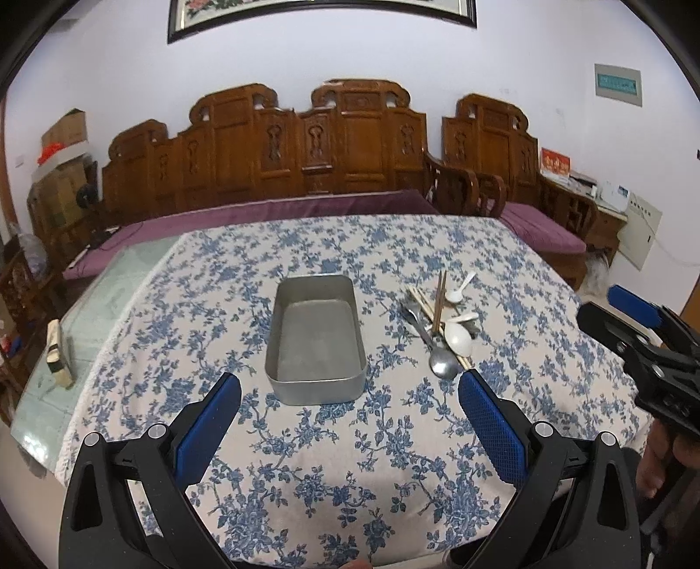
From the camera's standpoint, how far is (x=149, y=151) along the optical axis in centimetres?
111.5

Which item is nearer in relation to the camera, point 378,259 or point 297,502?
point 297,502

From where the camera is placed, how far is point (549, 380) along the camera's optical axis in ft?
1.058

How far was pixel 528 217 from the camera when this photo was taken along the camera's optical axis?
44.45 inches

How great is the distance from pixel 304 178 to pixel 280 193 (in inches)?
5.93

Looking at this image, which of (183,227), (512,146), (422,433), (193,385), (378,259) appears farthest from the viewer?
(512,146)

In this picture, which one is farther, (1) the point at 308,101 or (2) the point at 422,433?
(1) the point at 308,101

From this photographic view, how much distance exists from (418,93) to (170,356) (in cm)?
159.0

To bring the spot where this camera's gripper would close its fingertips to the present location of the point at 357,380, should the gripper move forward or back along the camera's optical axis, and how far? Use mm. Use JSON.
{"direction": "forward", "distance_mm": 170}

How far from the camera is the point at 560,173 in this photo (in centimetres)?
126.2

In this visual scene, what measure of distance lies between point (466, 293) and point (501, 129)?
4.584 ft

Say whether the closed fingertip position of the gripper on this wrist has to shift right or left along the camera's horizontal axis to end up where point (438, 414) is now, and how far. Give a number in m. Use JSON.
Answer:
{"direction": "right", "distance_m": 0.113}

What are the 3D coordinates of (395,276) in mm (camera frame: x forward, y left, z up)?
(539, -93, 43)

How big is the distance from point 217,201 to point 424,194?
1.128 meters

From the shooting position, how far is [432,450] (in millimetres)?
266

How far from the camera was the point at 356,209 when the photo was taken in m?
1.135

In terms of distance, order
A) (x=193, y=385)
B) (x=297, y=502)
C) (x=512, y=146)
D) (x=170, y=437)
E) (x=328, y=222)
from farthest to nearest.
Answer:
(x=512, y=146), (x=328, y=222), (x=193, y=385), (x=297, y=502), (x=170, y=437)

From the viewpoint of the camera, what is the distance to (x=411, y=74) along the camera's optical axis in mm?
1060

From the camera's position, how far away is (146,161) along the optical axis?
113.9 cm

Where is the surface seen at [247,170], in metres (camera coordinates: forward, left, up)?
(1.251, 0.546, 0.683)

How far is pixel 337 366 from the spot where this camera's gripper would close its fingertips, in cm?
24.4

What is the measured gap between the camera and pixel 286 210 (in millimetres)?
1156

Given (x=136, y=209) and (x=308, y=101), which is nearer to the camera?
(x=308, y=101)

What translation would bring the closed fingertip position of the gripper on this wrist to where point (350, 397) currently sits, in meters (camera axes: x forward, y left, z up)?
(0.187, -0.002, -0.088)

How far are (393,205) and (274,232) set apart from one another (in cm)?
67.3

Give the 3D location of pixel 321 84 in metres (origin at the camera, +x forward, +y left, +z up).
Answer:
(1.089, 0.149, 1.125)

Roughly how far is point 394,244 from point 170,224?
1195 mm
